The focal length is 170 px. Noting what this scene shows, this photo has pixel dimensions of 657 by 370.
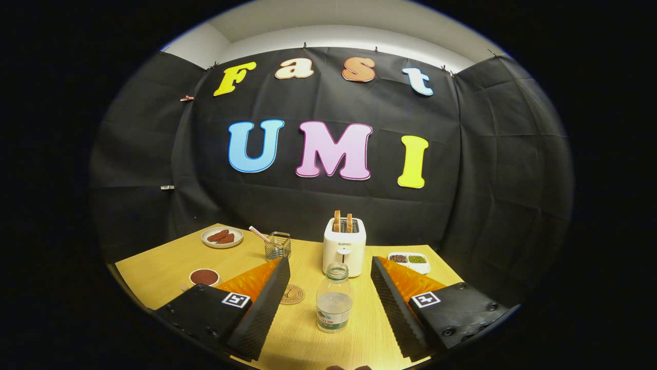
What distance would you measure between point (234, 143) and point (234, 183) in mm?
255

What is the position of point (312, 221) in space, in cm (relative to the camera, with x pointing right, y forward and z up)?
(-9.5, 78.6, -16.0)

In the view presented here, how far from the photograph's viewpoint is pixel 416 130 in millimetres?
740

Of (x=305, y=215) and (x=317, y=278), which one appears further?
(x=305, y=215)

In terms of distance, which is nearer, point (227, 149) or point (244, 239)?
point (244, 239)

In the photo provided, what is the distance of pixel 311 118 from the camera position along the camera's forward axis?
2.471 ft

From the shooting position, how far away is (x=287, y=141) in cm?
76.3

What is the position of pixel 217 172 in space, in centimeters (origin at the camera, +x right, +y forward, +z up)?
(-66.7, 80.4, 12.9)

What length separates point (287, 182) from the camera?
2.547 ft

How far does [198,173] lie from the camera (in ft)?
2.698

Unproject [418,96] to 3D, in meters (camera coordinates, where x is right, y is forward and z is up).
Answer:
(0.489, 0.725, 0.624)

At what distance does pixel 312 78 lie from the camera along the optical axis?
2.424 feet

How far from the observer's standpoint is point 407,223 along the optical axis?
0.774 m

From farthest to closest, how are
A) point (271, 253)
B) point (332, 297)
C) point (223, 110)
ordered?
1. point (223, 110)
2. point (271, 253)
3. point (332, 297)

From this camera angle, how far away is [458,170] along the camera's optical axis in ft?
2.459

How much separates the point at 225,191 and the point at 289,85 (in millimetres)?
779

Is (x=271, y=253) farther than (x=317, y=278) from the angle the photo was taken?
Yes

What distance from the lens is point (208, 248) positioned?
52.8 centimetres

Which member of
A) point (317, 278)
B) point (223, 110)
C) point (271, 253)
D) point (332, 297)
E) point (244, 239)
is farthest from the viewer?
point (223, 110)

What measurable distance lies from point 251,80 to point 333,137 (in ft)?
2.484

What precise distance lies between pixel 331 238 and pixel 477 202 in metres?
0.808

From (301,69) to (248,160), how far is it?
27.73 inches

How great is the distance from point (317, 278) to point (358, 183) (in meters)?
0.495
